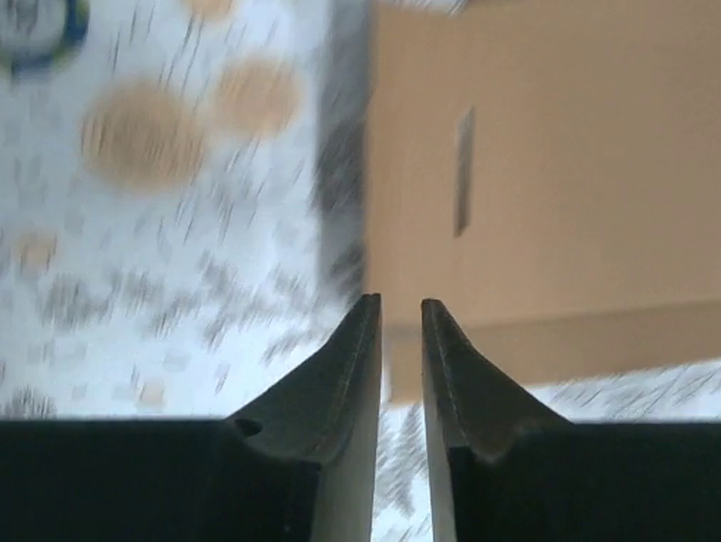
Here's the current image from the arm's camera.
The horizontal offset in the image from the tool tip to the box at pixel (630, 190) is 105mm to the right.
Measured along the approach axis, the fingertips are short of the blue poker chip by 96mm.
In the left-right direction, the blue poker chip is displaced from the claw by 123mm to the left.
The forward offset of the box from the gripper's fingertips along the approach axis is 121mm.
